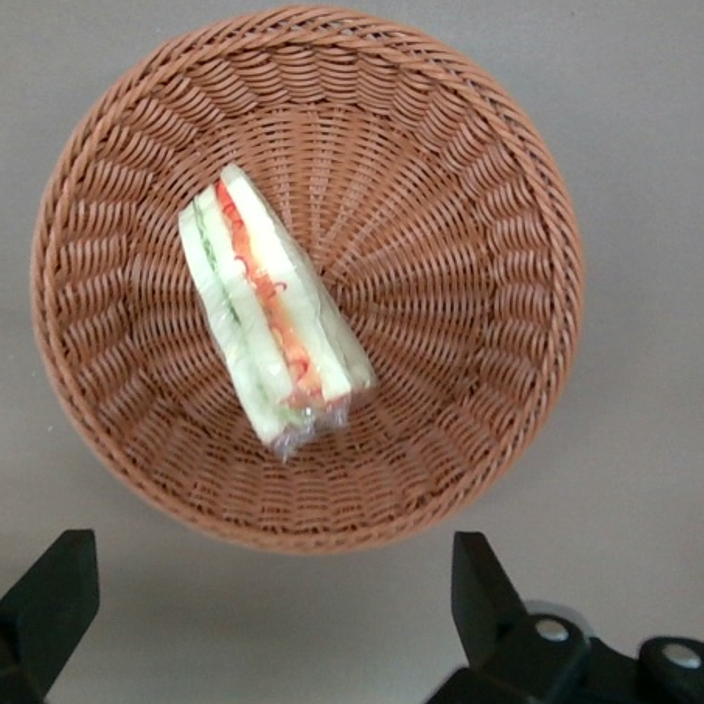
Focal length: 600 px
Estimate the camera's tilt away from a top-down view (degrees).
16 deg
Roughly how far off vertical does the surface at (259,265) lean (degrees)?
49 deg
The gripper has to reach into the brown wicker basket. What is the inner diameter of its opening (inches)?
10.8 inches
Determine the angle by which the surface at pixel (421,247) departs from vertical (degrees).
86 deg
